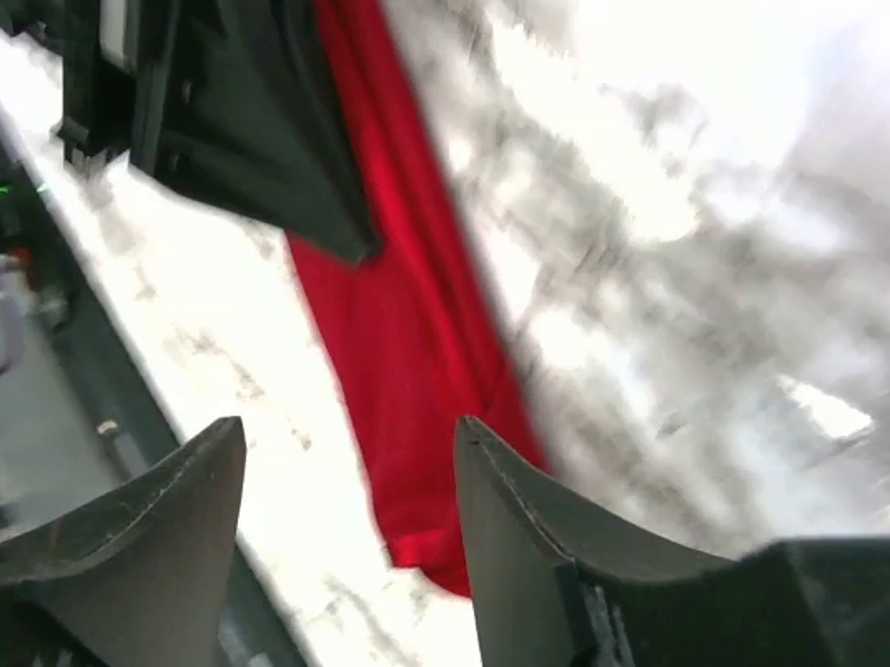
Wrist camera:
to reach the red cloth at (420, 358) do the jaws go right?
yes
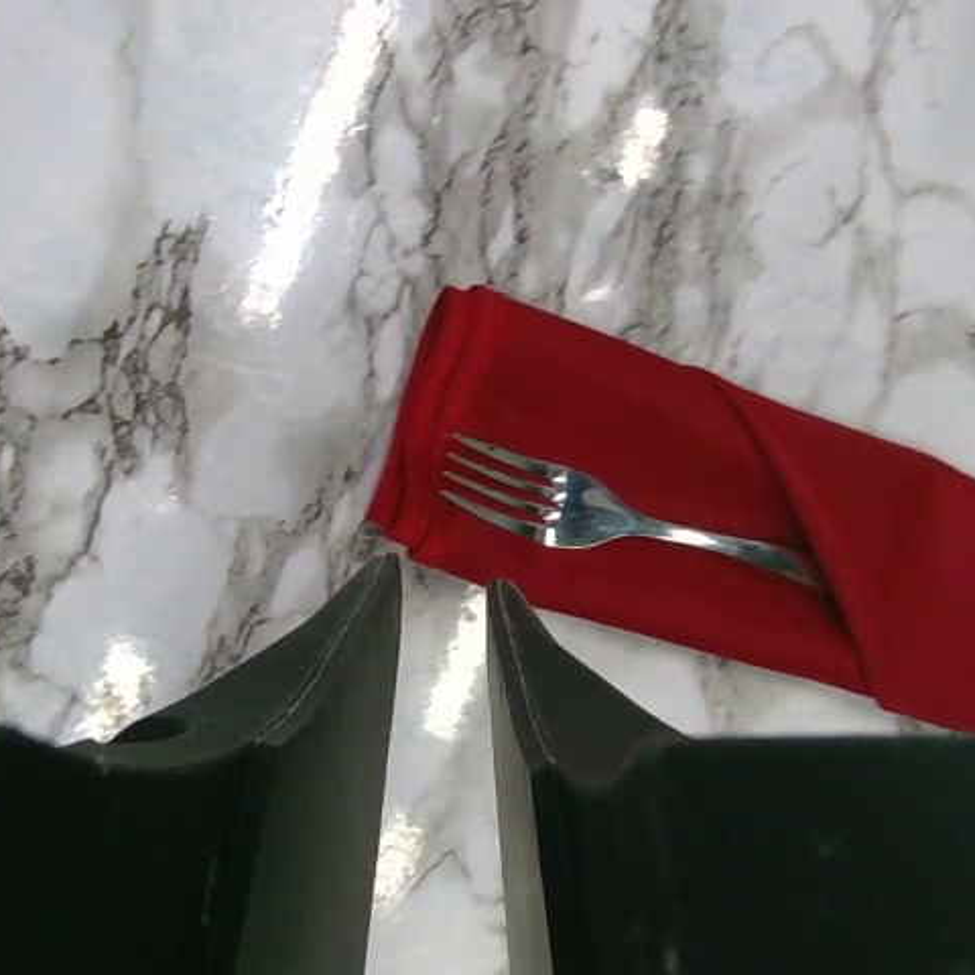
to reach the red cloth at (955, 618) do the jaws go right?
yes
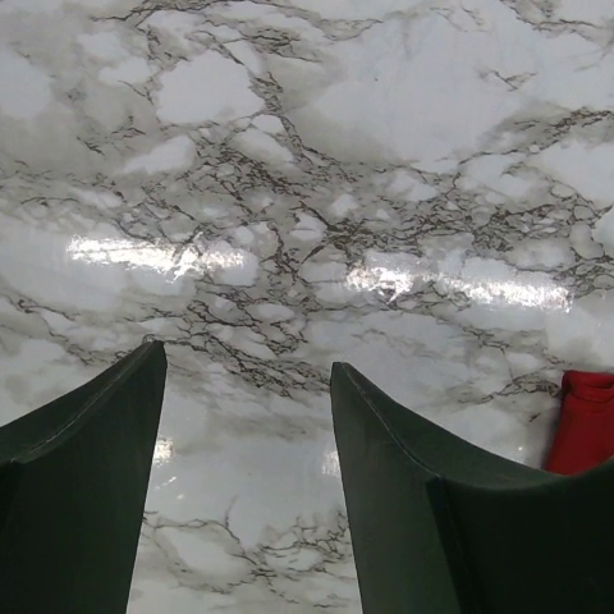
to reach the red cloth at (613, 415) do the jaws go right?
yes
